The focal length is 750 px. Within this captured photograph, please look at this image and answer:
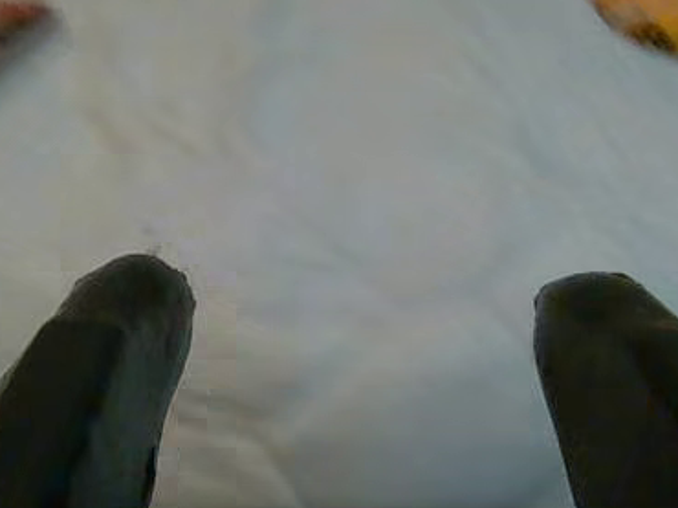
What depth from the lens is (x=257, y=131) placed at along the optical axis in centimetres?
47.2

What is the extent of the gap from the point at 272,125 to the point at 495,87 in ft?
0.570

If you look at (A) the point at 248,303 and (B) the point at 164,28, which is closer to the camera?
(A) the point at 248,303

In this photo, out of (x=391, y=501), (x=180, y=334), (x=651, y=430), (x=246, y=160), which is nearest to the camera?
(x=651, y=430)

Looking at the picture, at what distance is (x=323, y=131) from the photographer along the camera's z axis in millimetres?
477

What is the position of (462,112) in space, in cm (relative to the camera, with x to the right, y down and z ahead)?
(8.4, -9.5, 51.2)

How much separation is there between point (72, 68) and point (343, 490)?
14.12 inches

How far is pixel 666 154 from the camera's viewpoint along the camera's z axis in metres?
0.489

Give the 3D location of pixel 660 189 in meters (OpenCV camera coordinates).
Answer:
(0.193, -0.038, 0.458)

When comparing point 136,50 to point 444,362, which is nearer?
point 444,362

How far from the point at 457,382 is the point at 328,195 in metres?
0.131

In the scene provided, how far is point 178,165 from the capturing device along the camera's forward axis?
43.6cm

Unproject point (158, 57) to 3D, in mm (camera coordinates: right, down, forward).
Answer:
(-134, -145, 549)

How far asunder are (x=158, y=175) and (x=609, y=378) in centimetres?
37.5

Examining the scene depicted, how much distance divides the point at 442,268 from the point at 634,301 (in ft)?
0.981

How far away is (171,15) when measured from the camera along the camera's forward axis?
614 mm

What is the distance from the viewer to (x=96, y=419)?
0.065 metres

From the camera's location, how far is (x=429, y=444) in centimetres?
34.4

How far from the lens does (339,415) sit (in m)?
0.342

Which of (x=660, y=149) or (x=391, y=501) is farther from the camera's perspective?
(x=660, y=149)

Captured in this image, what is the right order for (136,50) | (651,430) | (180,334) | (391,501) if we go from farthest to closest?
(136,50), (391,501), (180,334), (651,430)

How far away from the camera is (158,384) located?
8.8 cm

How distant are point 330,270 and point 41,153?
0.638ft
